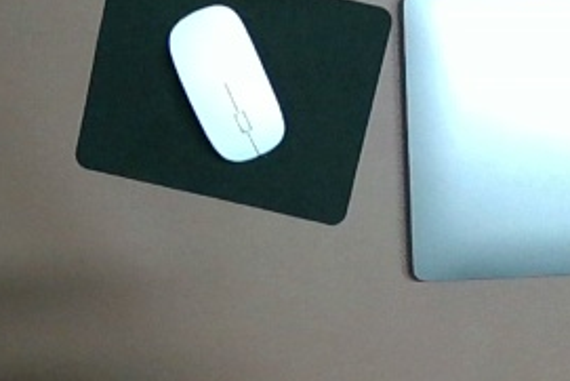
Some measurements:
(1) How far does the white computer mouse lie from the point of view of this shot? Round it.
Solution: 0.58 metres
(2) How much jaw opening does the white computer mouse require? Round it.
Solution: 0.06 metres
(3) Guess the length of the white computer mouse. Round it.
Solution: 0.11 metres
